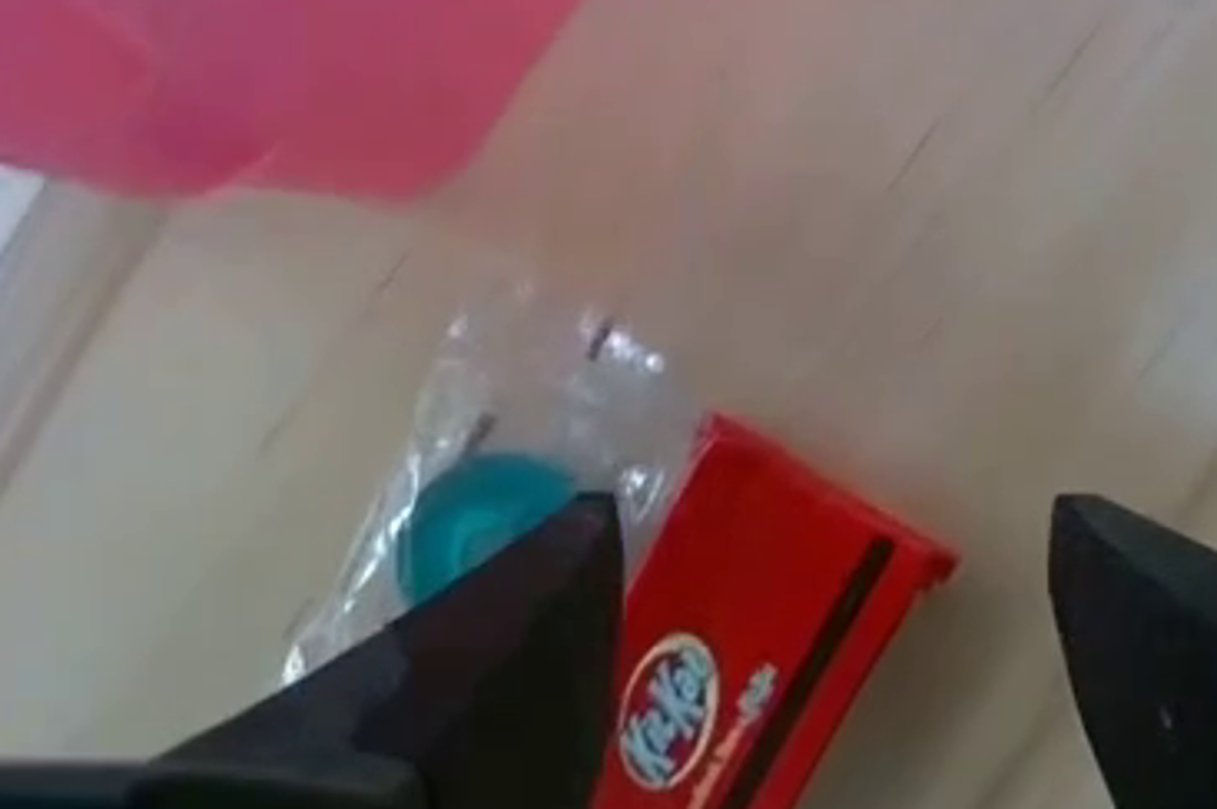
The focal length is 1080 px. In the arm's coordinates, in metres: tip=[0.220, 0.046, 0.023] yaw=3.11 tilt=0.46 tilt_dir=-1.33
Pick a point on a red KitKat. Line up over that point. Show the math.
Red KitKat: pixel (751, 674)
Going straight down, the gripper lands at: (851, 522)
Gap right in the image ≈ -0.013 m
Gap up in the image ≈ -0.019 m
Image right, in the arm's axes = (cos(yaw), sin(yaw)) = (cos(3.11), sin(3.11)) = (-1.000, 0.032)
Image up, in the arm's axes = (-sin(yaw), cos(yaw)) = (-0.032, -1.000)
Move = gap right × image right + gap up × image up = -0.013 × (-1.000, 0.032) + (-0.019) × (-0.032, -1.000) = (0.014, 0.019) m
Goal = tip + move = (0.220, 0.046) + (0.014, 0.019) = (0.234, 0.065) m
Length of the move = √(0.014² + 0.019²) = 0.024 m
Lined up already (within 0.02 m)? 0.024 ≥ 0.02, so no
